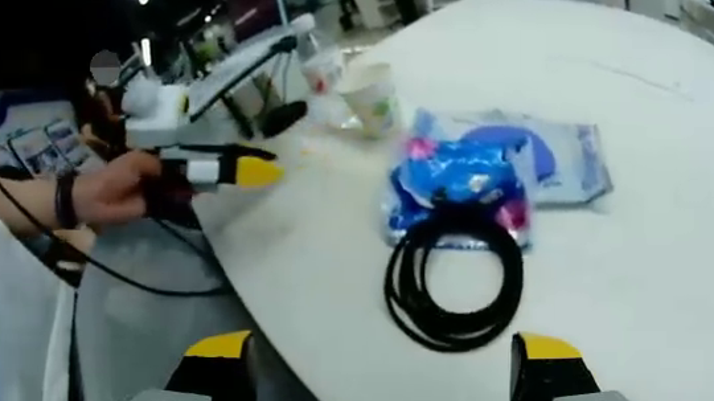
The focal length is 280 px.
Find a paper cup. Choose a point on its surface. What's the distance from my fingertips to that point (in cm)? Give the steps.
Where the fingertips would meet: at (395, 327), depth: about 12.8 cm
Paper cup: at (365, 86), depth: about 28.7 cm
Forward = object depth - fingertip depth = 28.7 - 12.8 = 15.9 cm
Right of the fingertips: about -1.9 cm
Down from the fingertips: about -19.4 cm
Distance = sqrt(forward^2 + right^2 + down^2) = sqrt(15.9^2 + (-1.9)^2 + (-19.4)^2) = 25.2 cm
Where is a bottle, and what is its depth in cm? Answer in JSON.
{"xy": [321, 57], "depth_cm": 31.6}
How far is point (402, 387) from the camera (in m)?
0.16
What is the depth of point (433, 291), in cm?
20.2
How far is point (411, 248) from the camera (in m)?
0.22
